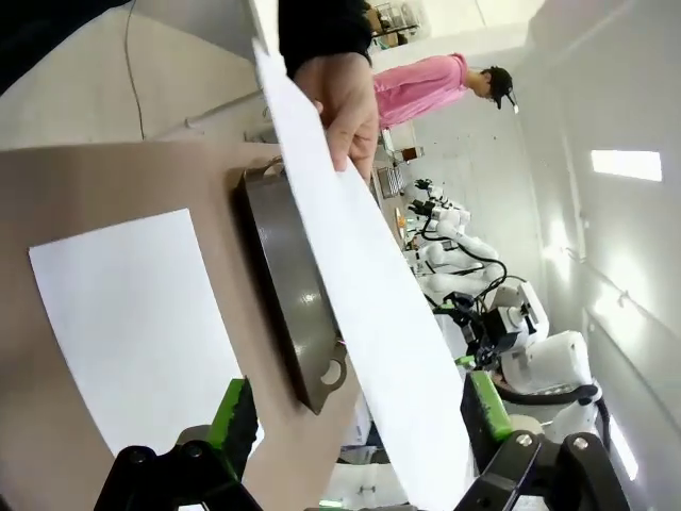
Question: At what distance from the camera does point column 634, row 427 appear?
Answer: 2320 mm

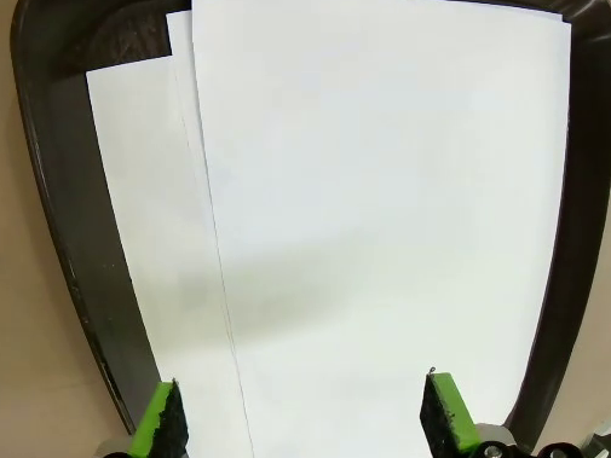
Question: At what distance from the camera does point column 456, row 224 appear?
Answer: 211 mm

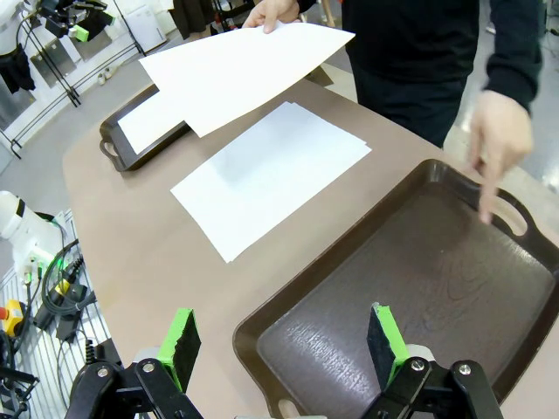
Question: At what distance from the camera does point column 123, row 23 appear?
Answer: 3290 mm

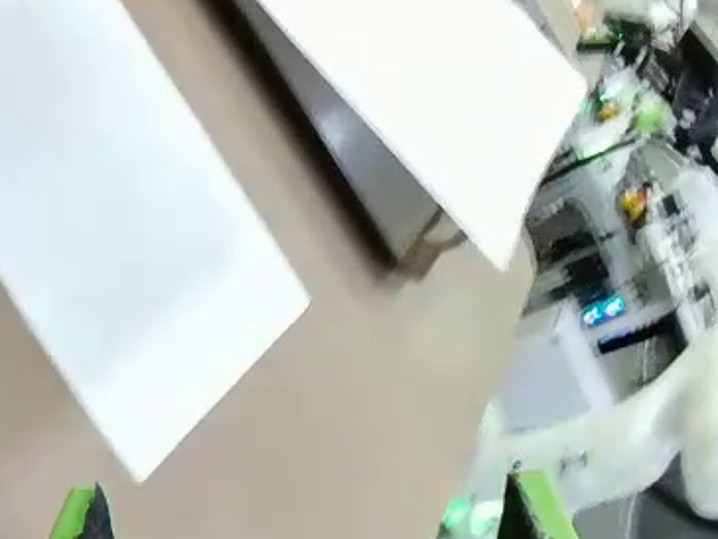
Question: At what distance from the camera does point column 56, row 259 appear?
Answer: 371 mm

